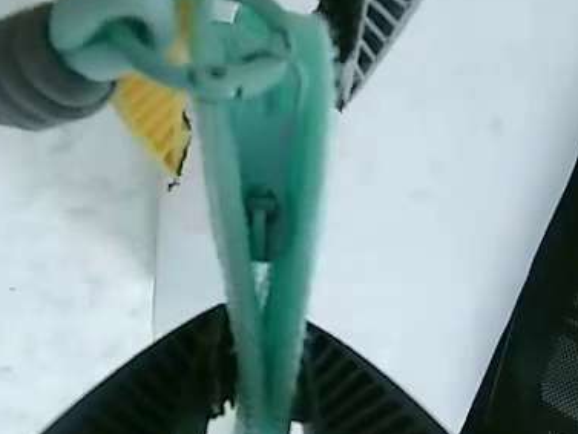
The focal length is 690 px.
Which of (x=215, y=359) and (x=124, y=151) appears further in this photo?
(x=124, y=151)

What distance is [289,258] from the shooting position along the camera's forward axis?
0.122 metres

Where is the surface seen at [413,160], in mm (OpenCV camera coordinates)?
(72, -33, 402)

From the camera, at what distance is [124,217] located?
0.289 meters

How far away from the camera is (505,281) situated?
0.501 m

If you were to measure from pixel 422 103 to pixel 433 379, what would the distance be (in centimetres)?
20.0

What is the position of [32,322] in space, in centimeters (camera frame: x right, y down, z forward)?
(-10.3, 4.3, 27.7)

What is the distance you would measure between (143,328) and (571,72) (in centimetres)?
34.3

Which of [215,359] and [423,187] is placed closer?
[215,359]

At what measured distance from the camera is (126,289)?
0.300 meters

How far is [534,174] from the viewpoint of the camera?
1.597 ft

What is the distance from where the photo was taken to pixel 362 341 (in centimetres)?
41.6

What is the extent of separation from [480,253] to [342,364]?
37.0cm

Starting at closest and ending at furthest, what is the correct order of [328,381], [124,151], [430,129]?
[328,381] < [124,151] < [430,129]

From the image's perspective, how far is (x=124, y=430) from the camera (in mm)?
104

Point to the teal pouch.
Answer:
[266, 184]

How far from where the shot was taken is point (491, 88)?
432 mm

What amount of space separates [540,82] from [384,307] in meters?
0.184
